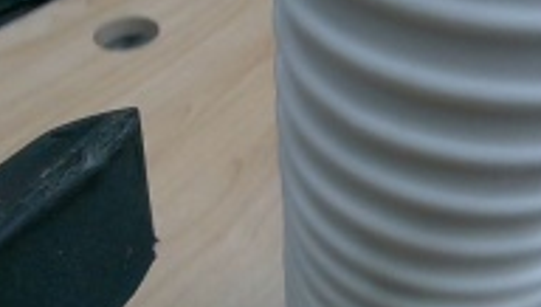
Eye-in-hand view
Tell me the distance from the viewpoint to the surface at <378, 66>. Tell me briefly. Estimated at 9.8 centimetres.
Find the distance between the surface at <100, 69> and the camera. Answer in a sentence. It's roughly 48.1 centimetres from the lens.
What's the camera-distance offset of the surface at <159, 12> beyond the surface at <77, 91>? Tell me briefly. About 7.2 centimetres.
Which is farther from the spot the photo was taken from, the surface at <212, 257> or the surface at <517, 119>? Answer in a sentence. That's the surface at <212, 257>.
